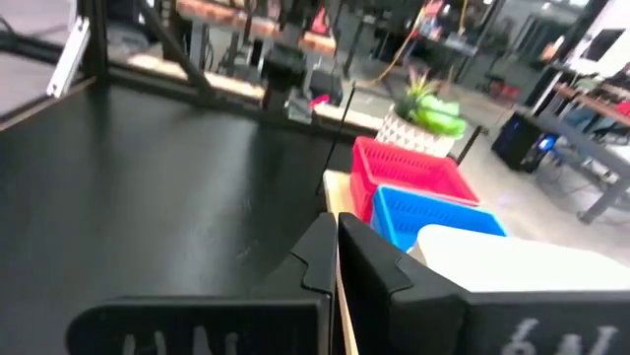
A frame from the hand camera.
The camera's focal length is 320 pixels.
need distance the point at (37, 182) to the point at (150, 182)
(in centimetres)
12.1 centimeters
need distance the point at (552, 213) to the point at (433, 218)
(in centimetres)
289.4 centimeters
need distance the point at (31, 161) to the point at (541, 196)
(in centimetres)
339.2 centimeters
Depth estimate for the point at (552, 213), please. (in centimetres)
261.4 centimeters
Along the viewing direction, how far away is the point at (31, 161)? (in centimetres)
40.5 centimeters
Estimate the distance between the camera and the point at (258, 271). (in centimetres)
36.5 centimeters
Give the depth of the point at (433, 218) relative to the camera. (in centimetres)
38.1 centimeters
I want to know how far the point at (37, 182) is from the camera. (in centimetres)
38.1 centimeters
